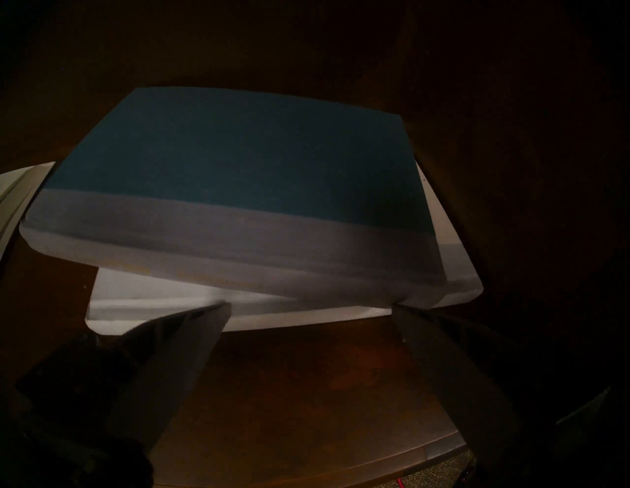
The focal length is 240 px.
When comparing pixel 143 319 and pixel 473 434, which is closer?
pixel 473 434

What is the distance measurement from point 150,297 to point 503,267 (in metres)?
0.200

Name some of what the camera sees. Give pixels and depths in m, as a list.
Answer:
- closed blue hardcover [238,170]: 0.124 m
- closed white book [307,313]: 0.129 m
- dark wood shelf [307,392]: 0.121 m

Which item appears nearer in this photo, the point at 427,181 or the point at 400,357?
the point at 400,357

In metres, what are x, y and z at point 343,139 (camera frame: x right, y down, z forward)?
(0.021, -0.067, 0.153)

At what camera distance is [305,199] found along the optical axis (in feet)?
0.390

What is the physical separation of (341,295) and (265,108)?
14.0 cm

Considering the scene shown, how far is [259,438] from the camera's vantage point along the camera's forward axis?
107mm

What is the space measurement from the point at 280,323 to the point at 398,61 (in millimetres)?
251

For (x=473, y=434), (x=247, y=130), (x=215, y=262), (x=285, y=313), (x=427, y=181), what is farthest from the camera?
(x=427, y=181)

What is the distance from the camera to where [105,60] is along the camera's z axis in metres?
0.154

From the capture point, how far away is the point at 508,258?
0.124m

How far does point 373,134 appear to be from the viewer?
0.528 ft

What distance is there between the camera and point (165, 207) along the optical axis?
10.4 cm

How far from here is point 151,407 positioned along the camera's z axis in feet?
0.186

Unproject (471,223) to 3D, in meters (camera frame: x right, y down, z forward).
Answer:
(0.111, -0.013, 0.156)

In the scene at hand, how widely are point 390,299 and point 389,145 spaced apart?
0.102 meters

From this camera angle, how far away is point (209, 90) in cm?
17.5
